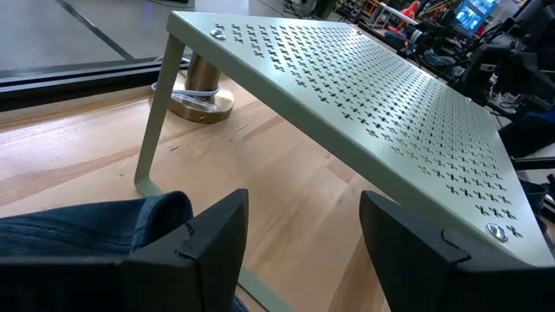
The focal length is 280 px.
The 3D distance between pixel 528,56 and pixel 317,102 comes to 43.2 cm.
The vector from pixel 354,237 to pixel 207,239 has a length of 27.7 cm.
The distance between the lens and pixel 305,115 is 14.7 cm.
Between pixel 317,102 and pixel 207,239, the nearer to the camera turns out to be pixel 207,239.
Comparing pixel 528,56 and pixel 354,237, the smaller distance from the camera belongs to pixel 354,237.
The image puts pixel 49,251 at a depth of 16.5 cm.
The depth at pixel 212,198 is 27.5 cm.
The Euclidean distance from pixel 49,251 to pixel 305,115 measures 17.0 cm.
